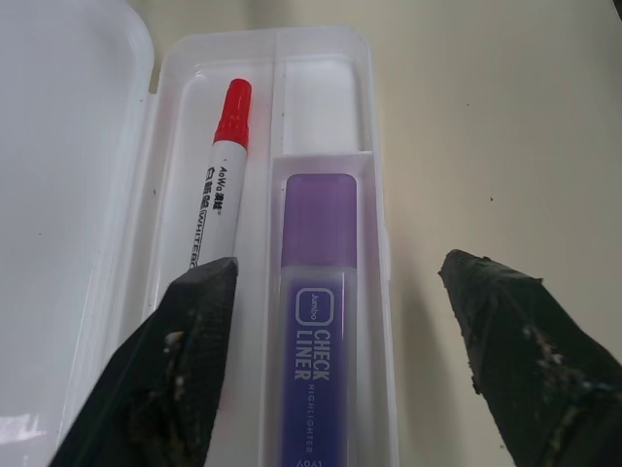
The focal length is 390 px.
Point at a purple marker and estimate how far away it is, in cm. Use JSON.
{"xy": [318, 260], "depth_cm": 12.7}
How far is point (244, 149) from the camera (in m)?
0.152
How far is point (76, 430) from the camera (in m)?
0.057
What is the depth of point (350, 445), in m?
0.112
